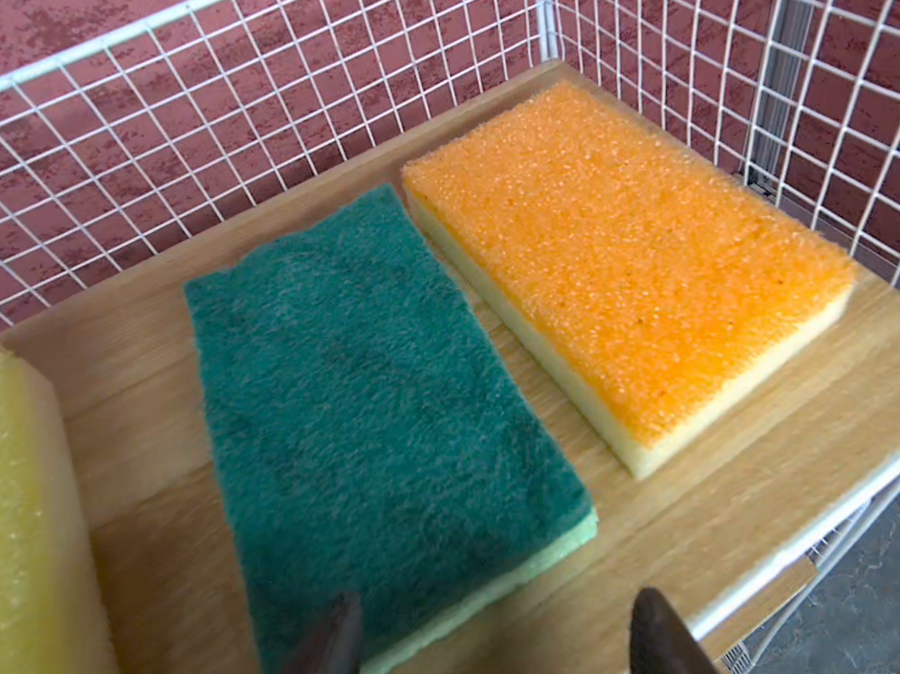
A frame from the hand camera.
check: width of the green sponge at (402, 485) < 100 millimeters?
Yes.

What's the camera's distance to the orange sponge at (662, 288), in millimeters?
143

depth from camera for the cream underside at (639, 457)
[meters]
0.126

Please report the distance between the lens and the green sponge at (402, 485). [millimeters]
121

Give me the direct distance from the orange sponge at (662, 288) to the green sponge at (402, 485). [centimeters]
7.6

